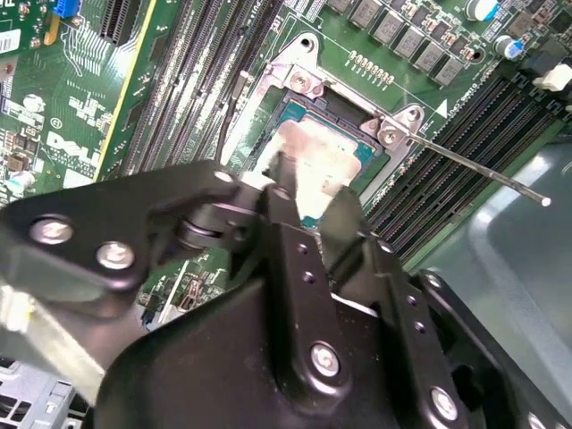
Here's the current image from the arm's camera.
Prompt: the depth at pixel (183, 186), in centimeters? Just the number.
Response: 9.8

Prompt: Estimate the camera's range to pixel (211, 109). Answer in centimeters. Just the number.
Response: 15.5

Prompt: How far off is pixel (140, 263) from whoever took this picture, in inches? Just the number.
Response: 2.7

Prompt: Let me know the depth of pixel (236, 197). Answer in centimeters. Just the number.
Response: 11.2

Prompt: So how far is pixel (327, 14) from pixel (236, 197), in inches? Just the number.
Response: 3.2

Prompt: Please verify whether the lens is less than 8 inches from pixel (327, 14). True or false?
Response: true

